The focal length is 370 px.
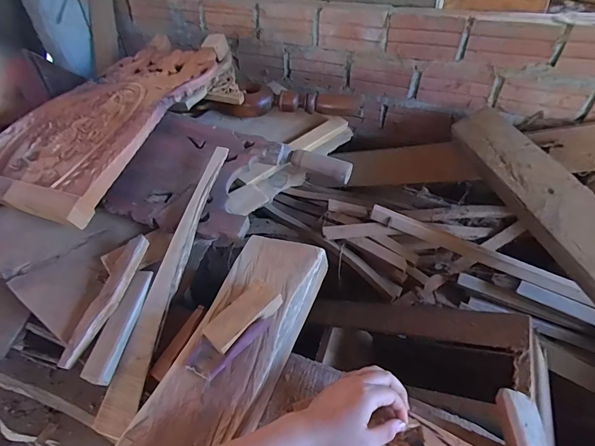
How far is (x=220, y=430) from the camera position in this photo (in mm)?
430

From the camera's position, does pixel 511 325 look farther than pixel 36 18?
No

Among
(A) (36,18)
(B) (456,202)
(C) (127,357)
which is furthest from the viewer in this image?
(A) (36,18)

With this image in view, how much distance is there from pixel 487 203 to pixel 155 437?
2.912ft

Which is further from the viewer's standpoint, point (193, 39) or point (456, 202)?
point (193, 39)

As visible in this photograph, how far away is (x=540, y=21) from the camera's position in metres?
0.806

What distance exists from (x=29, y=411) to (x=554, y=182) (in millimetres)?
1097

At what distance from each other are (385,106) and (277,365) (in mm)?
797

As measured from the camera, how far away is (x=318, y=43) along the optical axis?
40.09 inches

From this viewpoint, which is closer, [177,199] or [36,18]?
[177,199]

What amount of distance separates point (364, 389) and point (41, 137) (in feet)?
2.538

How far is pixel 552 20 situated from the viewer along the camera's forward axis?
803mm

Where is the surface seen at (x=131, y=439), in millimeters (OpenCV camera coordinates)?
(-202, 263, 438)

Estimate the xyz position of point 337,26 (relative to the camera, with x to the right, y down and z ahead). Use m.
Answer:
(0.103, -0.510, 0.971)

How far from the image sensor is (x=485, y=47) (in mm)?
869

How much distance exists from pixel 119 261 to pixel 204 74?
502mm

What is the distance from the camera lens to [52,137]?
73.5 centimetres

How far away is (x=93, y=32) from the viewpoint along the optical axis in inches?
47.54

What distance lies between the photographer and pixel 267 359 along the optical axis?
0.482 m

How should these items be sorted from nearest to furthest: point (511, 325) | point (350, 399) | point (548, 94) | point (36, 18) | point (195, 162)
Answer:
point (350, 399)
point (511, 325)
point (195, 162)
point (548, 94)
point (36, 18)

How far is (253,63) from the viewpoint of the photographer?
3.775ft

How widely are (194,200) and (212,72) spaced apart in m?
0.407

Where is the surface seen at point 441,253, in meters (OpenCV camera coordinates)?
(0.362, 0.077, 0.966)
